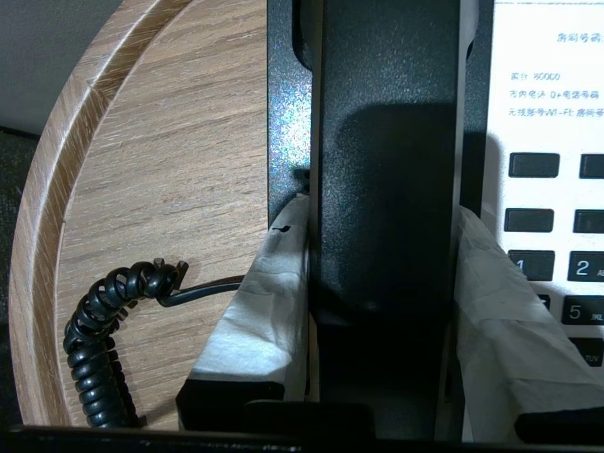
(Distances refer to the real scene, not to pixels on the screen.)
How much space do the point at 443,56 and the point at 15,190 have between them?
0.659 metres

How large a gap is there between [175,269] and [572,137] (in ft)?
0.540

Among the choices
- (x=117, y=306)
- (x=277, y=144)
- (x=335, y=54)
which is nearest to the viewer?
(x=335, y=54)

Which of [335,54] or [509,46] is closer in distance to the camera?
[335,54]

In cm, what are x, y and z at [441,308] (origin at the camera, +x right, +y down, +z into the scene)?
(3.1, 1.8, 8.6)

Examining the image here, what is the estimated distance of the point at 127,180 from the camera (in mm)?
195

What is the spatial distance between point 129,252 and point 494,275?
16.6 centimetres

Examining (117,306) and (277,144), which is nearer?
(277,144)

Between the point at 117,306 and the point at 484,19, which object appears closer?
the point at 484,19

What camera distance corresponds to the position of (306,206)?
10.4cm

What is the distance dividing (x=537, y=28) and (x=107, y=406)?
223 mm

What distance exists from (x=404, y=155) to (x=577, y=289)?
0.092m

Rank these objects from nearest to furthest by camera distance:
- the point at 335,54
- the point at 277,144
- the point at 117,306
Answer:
the point at 335,54 < the point at 277,144 < the point at 117,306

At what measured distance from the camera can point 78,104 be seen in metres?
0.191

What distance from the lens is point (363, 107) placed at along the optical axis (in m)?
0.086

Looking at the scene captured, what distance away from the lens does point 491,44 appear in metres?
0.122

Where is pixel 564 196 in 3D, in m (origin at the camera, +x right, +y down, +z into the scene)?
(0.084, -0.010, 0.122)

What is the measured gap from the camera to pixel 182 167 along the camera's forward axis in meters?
0.193

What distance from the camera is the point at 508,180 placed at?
0.116 metres

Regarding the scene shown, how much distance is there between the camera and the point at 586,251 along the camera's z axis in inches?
4.99

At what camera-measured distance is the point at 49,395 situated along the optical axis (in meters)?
0.197

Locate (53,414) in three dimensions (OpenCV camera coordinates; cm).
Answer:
(-11.4, 8.7, 19.7)

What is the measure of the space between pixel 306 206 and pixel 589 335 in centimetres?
11.1
